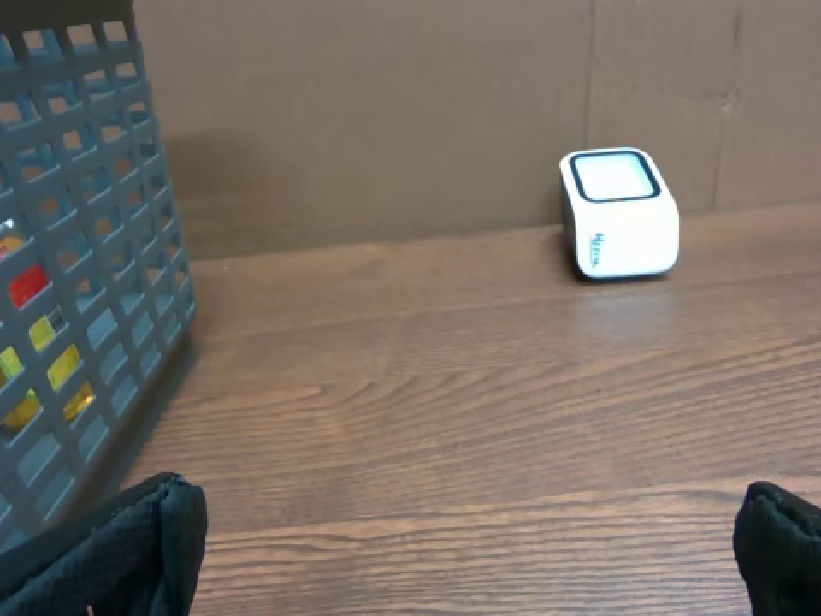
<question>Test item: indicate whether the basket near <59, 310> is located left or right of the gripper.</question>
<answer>left</answer>
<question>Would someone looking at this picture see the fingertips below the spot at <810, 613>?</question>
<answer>no</answer>
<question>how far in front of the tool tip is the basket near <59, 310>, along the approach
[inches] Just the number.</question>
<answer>6.8</answer>
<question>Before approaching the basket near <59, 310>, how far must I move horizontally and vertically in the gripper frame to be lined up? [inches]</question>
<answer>7.9 to the left; 1.9 down</answer>
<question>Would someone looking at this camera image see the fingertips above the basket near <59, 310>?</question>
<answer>no</answer>
